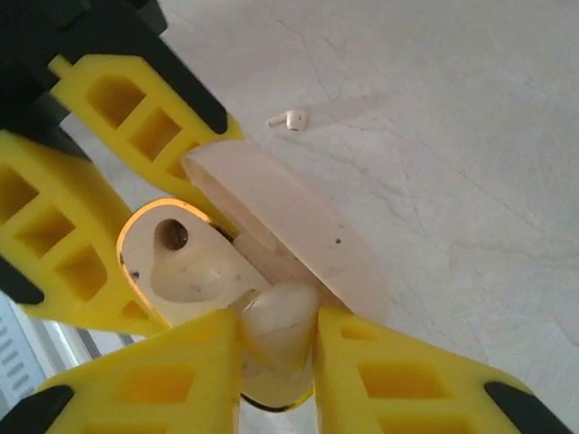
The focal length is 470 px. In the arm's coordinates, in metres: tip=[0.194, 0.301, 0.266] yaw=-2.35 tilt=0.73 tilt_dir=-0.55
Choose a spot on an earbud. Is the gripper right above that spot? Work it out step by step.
Earbud: pixel (296, 119)
Spot straight below the gripper: (275, 334)
Gap right in the image ≈ -0.032 m (as if seen from straight overhead; perspective puts the point's pixel right of the landing spot)
Gap up in the image ≈ 0.129 m
Image right, in the arm's axes = (cos(yaw), sin(yaw)) = (cos(-2.35), sin(-2.35)) = (-0.703, -0.711)
Image up, in the arm's axes = (-sin(yaw), cos(yaw)) = (0.711, -0.703)
Move = gap right × image right + gap up × image up = -0.032 × (-0.703, -0.711) + 0.129 × (0.711, -0.703) = (0.114, -0.068) m
New position = tip + move = (0.194, 0.301) + (0.114, -0.068) = (0.308, 0.233) m
Distance to move = √(0.114² + (-0.068)²) = 0.133 m
Lined up (within 0.02 m)? 0.133 ≥ 0.02, so no
